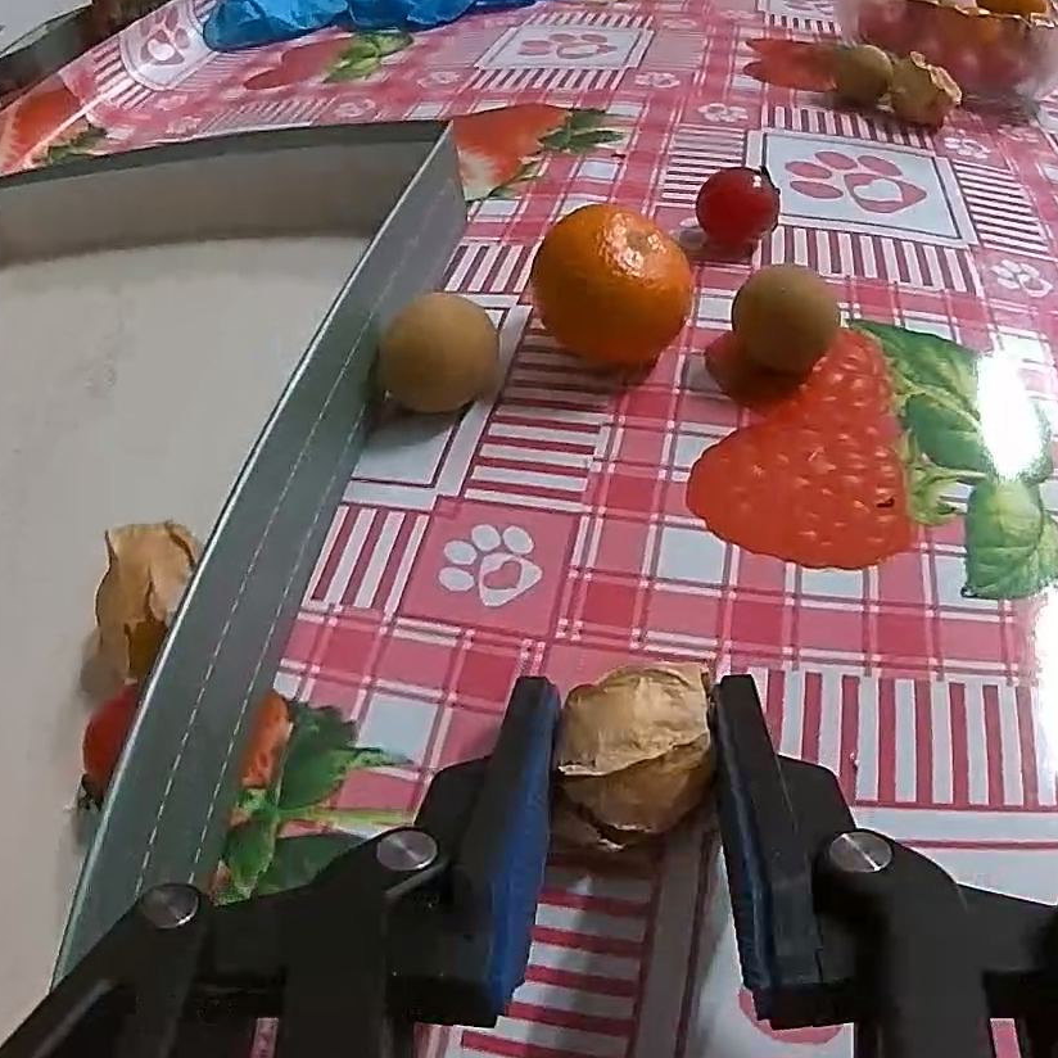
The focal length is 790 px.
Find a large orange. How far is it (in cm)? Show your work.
Pixel: (610, 283)
Edges: (552, 227), (668, 343)
Size in the image = √((668 - 552)² + (343 - 227)²) = 164 px
True size ≈ 3.7 cm
Depth = focal length · true size / size in the image = 790 · 3.7 / 164 = 17.8 cm
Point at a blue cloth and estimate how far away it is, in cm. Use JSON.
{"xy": [267, 5], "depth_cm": 36.8}
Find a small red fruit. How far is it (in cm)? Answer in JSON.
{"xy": [738, 202], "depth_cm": 20.7}
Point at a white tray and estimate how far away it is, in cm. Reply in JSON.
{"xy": [89, 353], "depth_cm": 19.0}
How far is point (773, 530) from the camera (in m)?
0.15
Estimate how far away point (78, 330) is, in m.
0.20
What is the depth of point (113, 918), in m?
0.08
